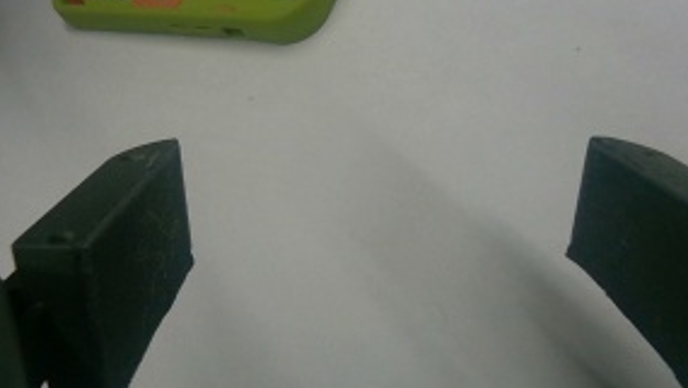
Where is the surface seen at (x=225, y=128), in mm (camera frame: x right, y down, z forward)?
(-42, -23, 187)

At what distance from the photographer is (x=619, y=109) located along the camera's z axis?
0.14 metres

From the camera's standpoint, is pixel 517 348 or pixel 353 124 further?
pixel 353 124

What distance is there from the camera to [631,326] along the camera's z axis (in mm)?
113

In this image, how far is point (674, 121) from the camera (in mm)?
131

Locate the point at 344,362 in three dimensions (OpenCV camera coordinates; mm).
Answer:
(0, 42, 132)

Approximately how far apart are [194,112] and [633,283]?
159 millimetres

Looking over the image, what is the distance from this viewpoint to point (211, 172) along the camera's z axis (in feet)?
0.59

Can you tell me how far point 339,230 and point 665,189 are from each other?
0.09 m

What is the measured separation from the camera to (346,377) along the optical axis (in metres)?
0.13

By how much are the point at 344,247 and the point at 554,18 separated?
3.75 inches

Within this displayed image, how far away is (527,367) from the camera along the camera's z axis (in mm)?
116

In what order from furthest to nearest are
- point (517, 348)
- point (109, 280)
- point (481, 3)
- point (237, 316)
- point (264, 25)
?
1. point (264, 25)
2. point (481, 3)
3. point (237, 316)
4. point (517, 348)
5. point (109, 280)

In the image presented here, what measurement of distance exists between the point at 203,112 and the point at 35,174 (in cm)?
8.0

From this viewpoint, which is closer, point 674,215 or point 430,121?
point 674,215

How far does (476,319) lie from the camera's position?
0.12m

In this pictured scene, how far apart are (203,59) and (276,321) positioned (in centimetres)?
11.8

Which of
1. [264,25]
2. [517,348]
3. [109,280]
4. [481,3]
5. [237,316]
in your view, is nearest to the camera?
[109,280]

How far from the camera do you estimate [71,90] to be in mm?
233

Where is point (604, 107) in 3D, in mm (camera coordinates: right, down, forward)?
(70, -23, 139)

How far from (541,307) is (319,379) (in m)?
0.06

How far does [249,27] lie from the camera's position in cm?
19.7

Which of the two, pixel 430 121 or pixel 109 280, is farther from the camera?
pixel 430 121
